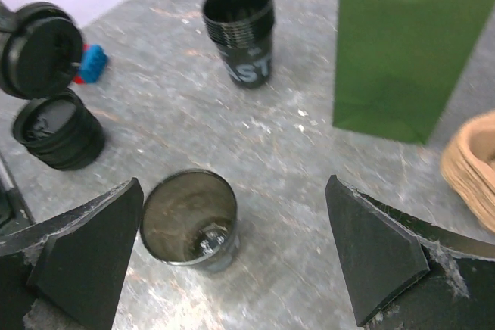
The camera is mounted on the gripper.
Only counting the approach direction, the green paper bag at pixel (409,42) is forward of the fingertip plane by 16.4 centimeters.
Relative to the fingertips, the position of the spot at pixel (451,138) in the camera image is higher.
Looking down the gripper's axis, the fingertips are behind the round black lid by 14.8 centimeters.
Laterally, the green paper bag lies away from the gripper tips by 14.9 centimeters right.
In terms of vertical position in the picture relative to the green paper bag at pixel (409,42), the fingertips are further down.
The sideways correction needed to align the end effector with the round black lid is 16.4 centimeters left.
